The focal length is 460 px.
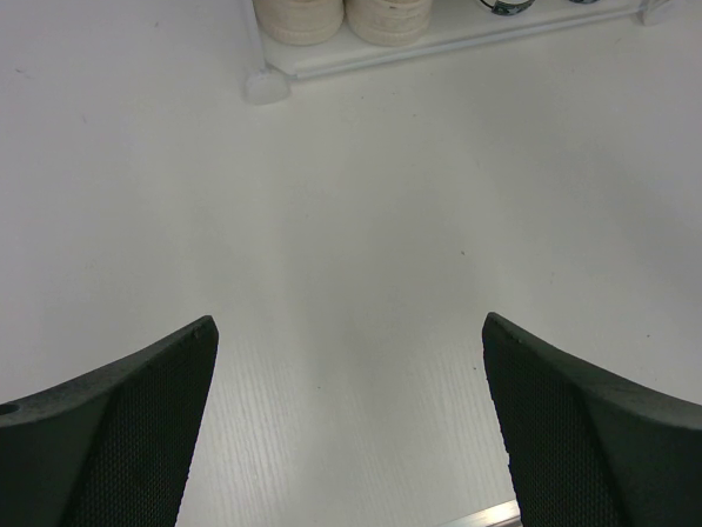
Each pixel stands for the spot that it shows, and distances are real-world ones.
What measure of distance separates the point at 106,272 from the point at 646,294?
18.54 inches

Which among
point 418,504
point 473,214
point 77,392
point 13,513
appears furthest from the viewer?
point 473,214

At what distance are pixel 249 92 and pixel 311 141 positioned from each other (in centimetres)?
6.9

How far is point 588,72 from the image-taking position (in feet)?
1.490

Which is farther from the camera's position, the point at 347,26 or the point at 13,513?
the point at 347,26

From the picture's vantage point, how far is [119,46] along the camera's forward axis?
430 millimetres

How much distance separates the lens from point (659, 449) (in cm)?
6.2

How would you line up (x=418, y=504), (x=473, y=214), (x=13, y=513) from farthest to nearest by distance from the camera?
(x=473, y=214), (x=418, y=504), (x=13, y=513)

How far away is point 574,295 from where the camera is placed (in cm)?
40.5

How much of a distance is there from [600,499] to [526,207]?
1.227 ft

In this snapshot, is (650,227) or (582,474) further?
(650,227)

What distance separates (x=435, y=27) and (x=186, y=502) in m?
0.466

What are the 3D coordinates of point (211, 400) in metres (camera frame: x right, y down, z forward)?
(-0.112, 0.110, 0.368)

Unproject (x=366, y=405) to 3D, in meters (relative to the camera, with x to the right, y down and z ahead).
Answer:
(0.012, 0.116, 0.375)

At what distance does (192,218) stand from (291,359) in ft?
0.488

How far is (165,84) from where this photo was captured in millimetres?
425

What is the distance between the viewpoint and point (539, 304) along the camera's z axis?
40.2 cm

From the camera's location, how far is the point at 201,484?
0.354 m

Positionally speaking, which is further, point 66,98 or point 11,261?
point 66,98

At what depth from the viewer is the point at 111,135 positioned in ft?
1.348

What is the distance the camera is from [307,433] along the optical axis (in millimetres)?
367

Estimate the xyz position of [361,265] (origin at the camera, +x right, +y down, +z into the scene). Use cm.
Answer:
(0.9, 0.2, 39.9)

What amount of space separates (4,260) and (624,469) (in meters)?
0.458
